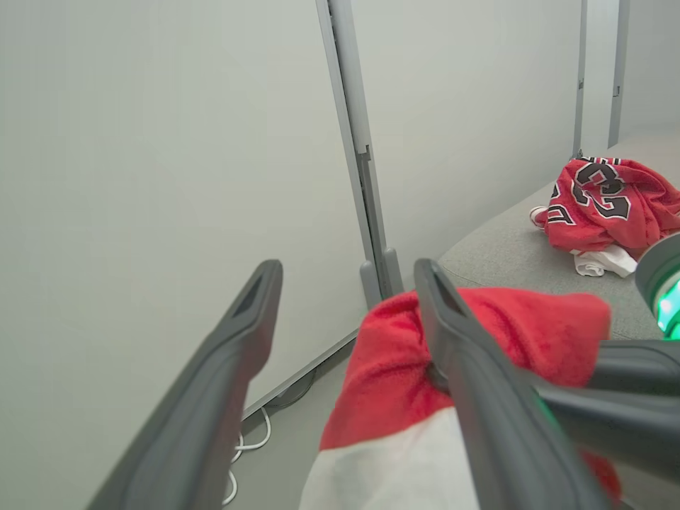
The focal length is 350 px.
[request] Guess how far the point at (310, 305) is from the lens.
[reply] 762 millimeters, roughly.
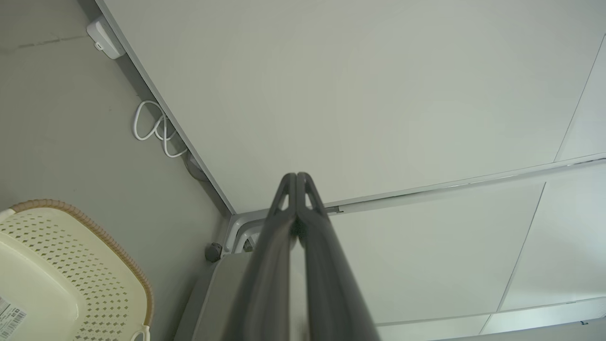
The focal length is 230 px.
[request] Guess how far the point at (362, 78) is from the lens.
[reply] 612 millimeters, roughly.
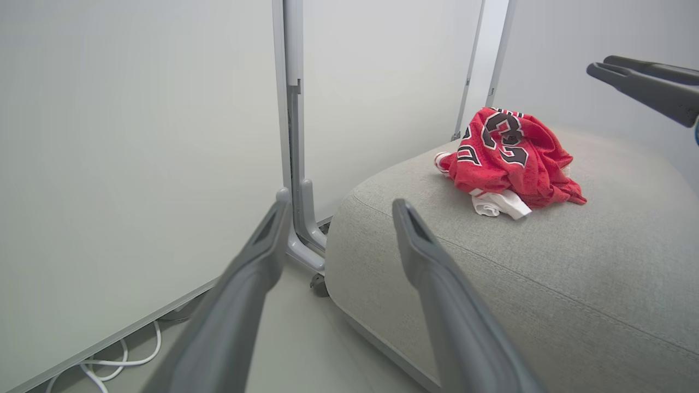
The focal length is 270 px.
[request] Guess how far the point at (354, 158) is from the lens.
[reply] 873 millimeters, roughly.
